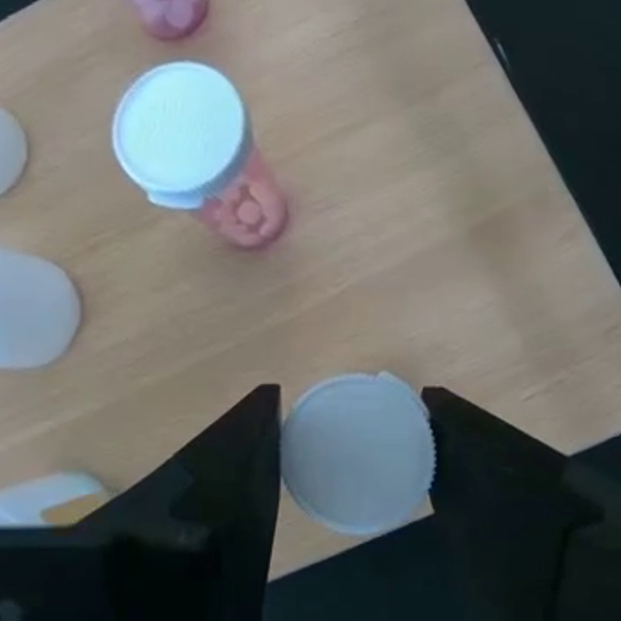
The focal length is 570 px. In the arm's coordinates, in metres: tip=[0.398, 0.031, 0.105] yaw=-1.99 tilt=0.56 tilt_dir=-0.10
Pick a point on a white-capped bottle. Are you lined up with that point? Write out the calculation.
White-capped bottle: pixel (353, 449)
Spot straight below the gripper: (354, 409)
Error right in the picture ≈ 0.001 m
Error up in the picture ≈ -0.007 m
Picture right, in the arm's axes = (cos(yaw), sin(yaw)) = (cos(-1.99), sin(-1.99)) = (-0.407, -0.913)
Picture up, in the arm's axes = (-sin(yaw), cos(yaw)) = (0.913, -0.407)
Move = error right * picture right + error up * picture up = 0.001 * (-0.407, -0.913) + (-0.007) * (0.913, -0.407) = (-0.007, 0.002) m
Target = tip + move = (0.398, 0.031) + (-0.007, 0.002) = (0.391, 0.033) m
Distance to move = sqrt((-0.007)^2 + 0.002^2) = 0.007 m
Lined up (within 0.02 m)? 0.007 < 0.02, so yes
